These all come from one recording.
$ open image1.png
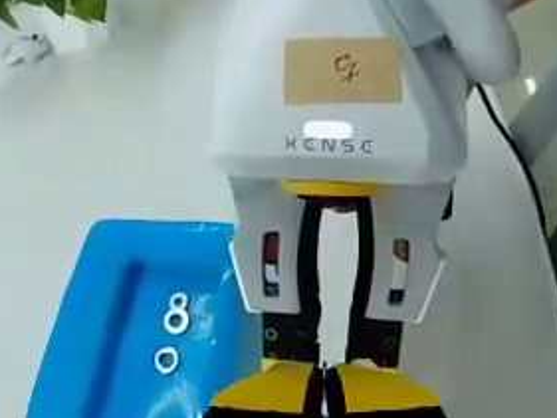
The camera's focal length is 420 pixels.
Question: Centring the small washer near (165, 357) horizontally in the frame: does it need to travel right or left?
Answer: right

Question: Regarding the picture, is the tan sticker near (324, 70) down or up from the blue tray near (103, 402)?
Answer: up

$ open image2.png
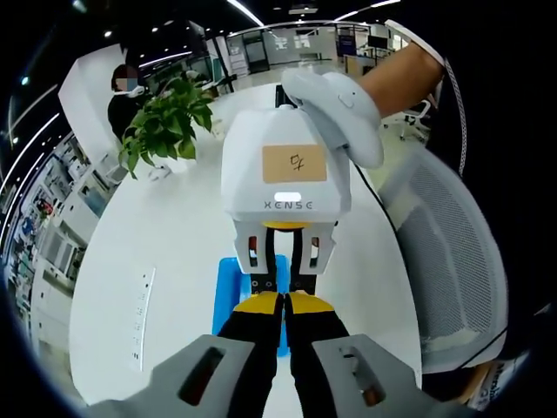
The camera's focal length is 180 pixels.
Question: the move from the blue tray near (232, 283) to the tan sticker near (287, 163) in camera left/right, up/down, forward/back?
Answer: right 9.7 cm, up 15.9 cm, back 25.2 cm

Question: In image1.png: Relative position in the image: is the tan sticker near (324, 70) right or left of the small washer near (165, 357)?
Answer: right

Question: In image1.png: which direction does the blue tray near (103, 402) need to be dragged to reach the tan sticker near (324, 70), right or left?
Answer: right

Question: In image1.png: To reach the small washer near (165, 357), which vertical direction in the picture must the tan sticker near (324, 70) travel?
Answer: down

